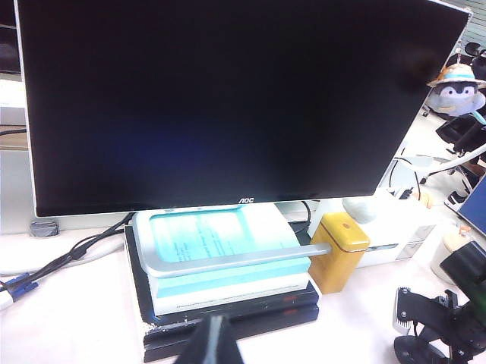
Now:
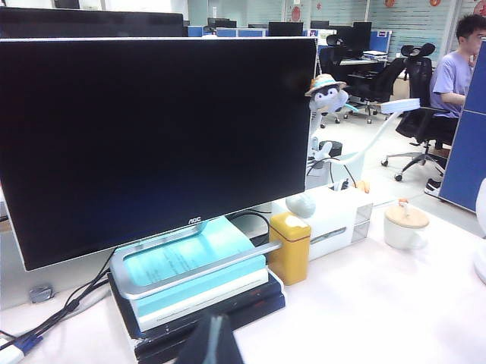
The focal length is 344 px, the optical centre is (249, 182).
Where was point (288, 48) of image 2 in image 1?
[437, 17]
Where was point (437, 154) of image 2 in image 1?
[469, 168]
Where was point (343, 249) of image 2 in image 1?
[385, 265]
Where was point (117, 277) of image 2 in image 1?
[140, 243]
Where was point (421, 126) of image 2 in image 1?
[464, 135]
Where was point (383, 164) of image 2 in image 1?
hidden
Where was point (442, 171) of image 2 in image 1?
[468, 187]
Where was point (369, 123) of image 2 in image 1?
hidden
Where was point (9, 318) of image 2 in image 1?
[2, 248]
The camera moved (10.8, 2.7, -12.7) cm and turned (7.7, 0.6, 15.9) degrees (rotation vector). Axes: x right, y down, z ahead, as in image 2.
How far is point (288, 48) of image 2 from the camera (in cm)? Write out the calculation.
Same point in image 1: (437, 17)
Lens distortion: small
Corrected for the turn = (437, 17) rotated by (-7.7, -0.6, -15.9) degrees = (378, 30)
Disparity in x = 378 - 288 = 90 px
Pixels from centre = 378 - 249 = 129 px
Depth = (focal length · move right - pixels from centre · move ahead) / disparity = (344 · 10.8 - 129 · (-12.7)) / 90 = (3715.2 - (-1638.3)) / 90 = 5353.5 / 90 = 59.5 cm
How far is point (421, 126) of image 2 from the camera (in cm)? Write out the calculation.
Same point in image 1: (464, 135)
Lens distortion: small
Corrected for the turn = (464, 135) rotated by (-7.7, -0.6, -15.9) degrees = (441, 126)
Disparity in x = 441 - 421 = 20 px
Pixels from centre = 441 - 249 = 192 px
Depth = (focal length · move right - pixels from centre · move ahead) / disparity = (344 · 10.8 - 192 · (-12.7)) / 20 = (3715.2 - (-2438.4)) / 20 = 6153.6 / 20 = 307.7 cm
